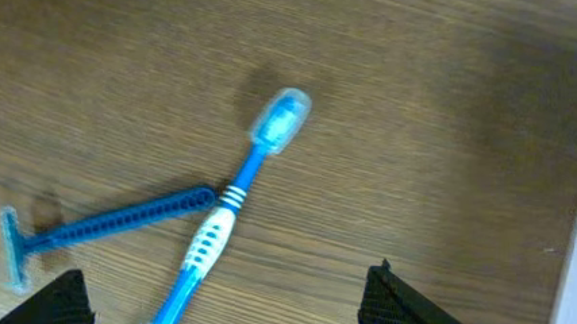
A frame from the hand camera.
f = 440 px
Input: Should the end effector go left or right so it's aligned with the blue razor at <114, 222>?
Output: Left.
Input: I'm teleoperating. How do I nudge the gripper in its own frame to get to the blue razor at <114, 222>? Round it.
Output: Left 6 centimeters, down 8 centimeters, forward 12 centimeters.
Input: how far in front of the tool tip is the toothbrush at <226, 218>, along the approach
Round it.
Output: Roughly 12 centimeters.
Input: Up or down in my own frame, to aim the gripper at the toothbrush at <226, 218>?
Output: Down.
